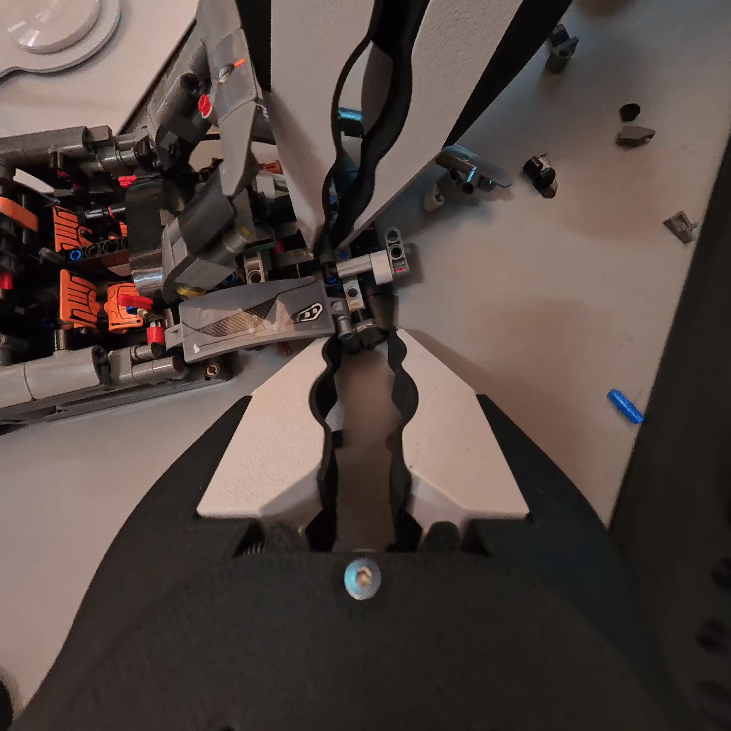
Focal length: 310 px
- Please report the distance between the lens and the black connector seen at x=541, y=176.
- 15.7 cm
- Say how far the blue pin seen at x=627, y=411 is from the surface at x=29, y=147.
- 28.3 cm
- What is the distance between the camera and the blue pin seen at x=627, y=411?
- 13.6 cm
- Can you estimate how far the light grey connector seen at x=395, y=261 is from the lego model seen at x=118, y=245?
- 12.0 cm
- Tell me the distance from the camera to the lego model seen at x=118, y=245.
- 13.2 cm
